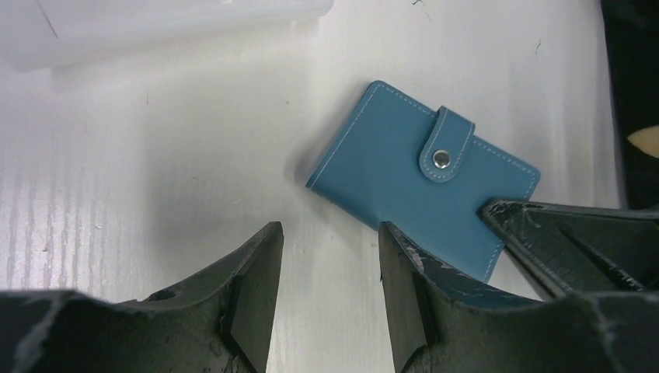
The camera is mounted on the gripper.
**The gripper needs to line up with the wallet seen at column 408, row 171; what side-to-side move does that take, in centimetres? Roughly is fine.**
Lining my fingers up with the wallet seen at column 408, row 171 takes a sideways move of 4 centimetres right.

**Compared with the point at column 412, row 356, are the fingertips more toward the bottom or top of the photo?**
The fingertips are closer to the top edge than the point at column 412, row 356.

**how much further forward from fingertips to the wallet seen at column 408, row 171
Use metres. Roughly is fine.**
The gripper's remaining advance to be level with the wallet seen at column 408, row 171 is 0.04 metres.

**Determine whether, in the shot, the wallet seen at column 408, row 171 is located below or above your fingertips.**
The wallet seen at column 408, row 171 appears above the fingertips in the shot.

